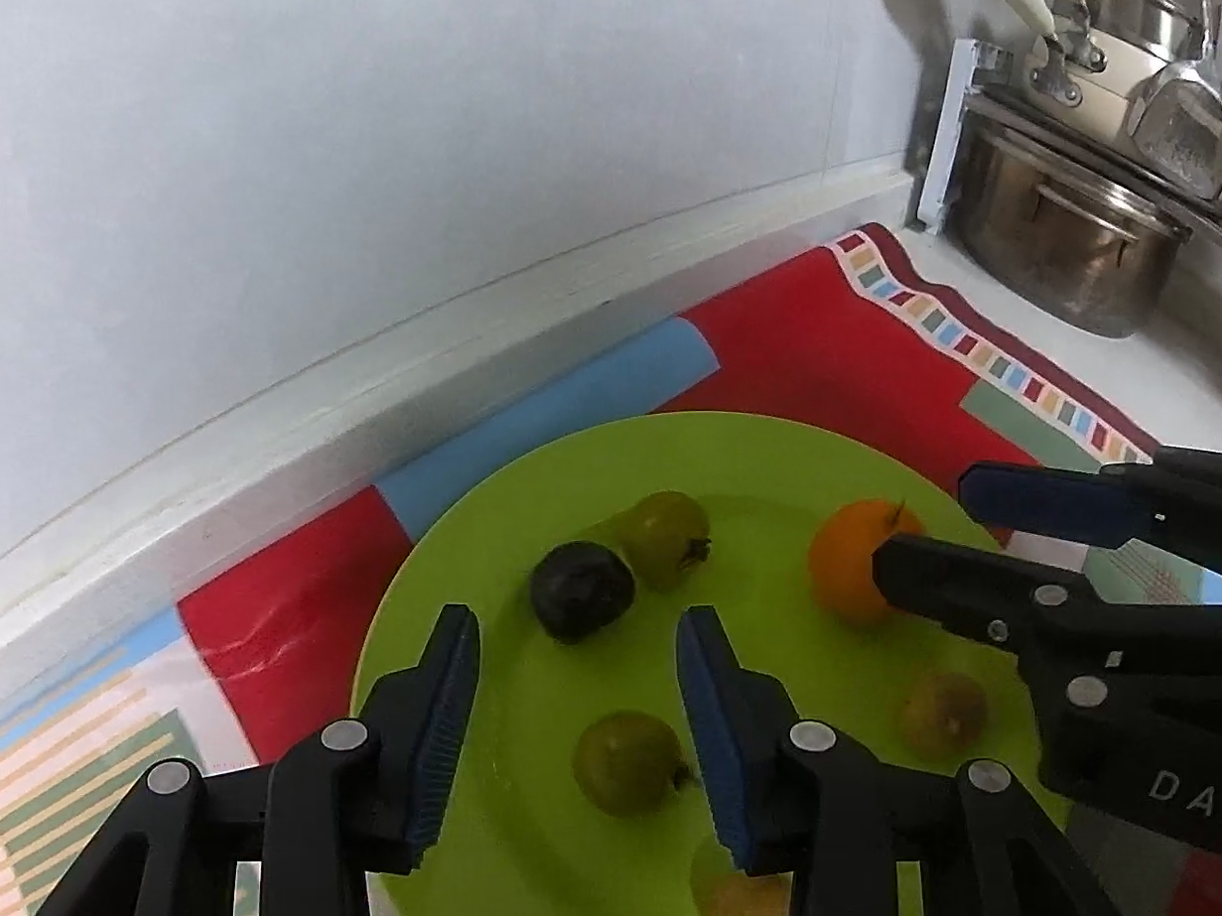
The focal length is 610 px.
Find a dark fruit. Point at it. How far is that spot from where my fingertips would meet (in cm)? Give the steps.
Where the fingertips would meet: pixel (576, 626), depth ≈ 13.1 cm
Dark fruit: pixel (582, 588), depth ≈ 16.9 cm
Ahead = object depth − fingertip depth = 16.9 − 13.1 = 3.8 cm
Right of the fingertips ≈ 0.2 cm
Down from the fingertips ≈ -0.1 cm
Distance = √(ahead² + right² + down²) = √(3.8² + 0.2² + (-0.1)²) = 3.8 cm
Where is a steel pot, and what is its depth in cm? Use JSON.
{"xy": [1056, 230], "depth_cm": 29.8}
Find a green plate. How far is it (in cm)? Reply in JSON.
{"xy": [554, 911], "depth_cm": 12.3}
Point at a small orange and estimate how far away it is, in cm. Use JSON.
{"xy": [846, 539], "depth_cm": 17.2}
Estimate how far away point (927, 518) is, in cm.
19.5
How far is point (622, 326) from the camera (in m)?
0.259
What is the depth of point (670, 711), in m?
0.167
